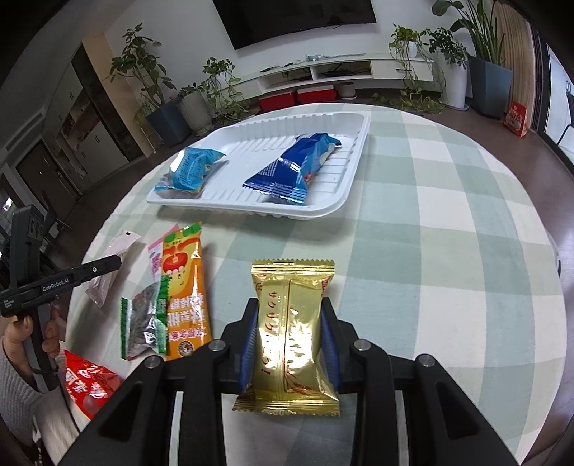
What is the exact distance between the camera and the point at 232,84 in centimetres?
159.9

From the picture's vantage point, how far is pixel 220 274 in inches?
7.05

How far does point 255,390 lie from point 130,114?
3.36 metres

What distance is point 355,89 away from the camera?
1671 mm

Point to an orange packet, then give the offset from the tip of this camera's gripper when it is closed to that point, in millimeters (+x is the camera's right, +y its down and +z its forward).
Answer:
(183, 287), offset (-82, -7, 26)

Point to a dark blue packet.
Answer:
(294,169)

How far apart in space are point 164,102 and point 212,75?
76.1 cm

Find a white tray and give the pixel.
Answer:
[344, 172]

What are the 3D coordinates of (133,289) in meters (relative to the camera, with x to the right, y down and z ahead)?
(-0.175, 0.046, 0.203)

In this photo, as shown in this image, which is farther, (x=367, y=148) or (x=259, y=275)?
(x=367, y=148)

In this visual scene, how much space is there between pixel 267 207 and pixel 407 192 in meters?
0.13

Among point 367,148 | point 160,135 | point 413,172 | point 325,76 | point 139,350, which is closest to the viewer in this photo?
point 139,350

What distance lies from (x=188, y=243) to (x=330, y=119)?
0.764 ft

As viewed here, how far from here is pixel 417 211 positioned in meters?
0.16

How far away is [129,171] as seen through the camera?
2.40 m

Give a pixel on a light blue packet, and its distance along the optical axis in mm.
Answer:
(192, 169), 259 mm

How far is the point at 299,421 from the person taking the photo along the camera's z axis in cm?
9.8

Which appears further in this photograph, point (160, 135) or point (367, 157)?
point (160, 135)

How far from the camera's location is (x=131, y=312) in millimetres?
170

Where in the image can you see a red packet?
(89, 387)

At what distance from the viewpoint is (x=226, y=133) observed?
1.104 feet

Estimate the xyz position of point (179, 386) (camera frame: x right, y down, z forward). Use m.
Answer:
(-0.038, 0.049, 0.060)

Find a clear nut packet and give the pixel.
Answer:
[143, 323]
